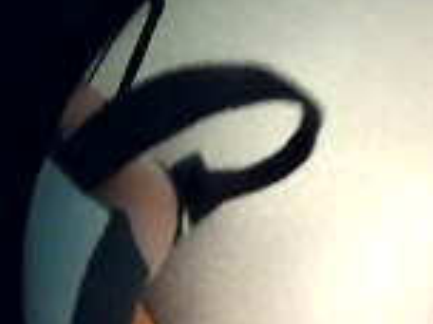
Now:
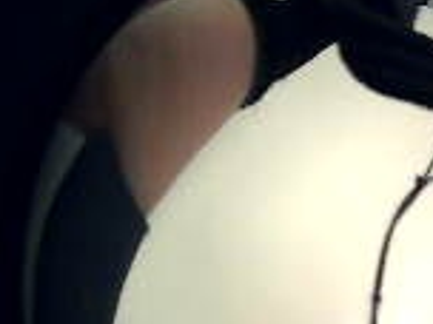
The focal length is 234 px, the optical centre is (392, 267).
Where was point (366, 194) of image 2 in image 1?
[411, 253]
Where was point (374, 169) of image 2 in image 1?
[432, 165]
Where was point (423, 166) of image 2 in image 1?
out of view
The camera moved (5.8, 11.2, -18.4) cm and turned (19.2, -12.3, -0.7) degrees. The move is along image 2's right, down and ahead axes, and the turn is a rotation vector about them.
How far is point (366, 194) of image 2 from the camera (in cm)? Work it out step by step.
In image 1: (411, 253)
Lens distortion: small
Without the rotation = (411, 253) rotated by (-19.2, 12.3, 0.7) degrees = (465, 335)
Parallax in y = 335 - 194 = 141 px
Pixels from centre = 335 - 267 = 68 px
Depth = (focal length * move down - pixels from centre * move ahead) / parallax = (234 * 11.2 - 68 * (-18.4)) / 141 = (2620.8 - (-1251.2)) / 141 = 3872 / 141 = 27.5 cm
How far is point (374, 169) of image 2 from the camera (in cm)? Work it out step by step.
In image 1: (432, 165)
Lens distortion: too large to triangulate
Depth by eye ≈ 27.6 cm
